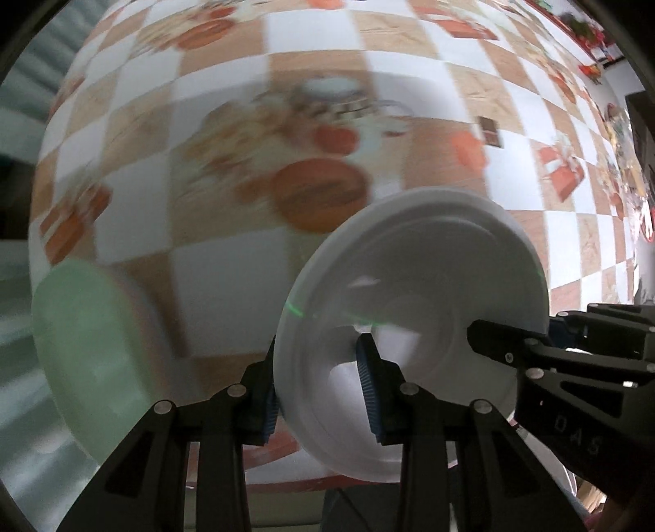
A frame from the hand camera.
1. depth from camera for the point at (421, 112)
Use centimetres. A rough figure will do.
15
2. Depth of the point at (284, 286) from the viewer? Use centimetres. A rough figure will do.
14
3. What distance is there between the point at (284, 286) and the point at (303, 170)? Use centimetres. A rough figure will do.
7
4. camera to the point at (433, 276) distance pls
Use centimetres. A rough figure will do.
13
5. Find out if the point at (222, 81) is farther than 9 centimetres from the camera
yes
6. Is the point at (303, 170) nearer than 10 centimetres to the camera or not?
no
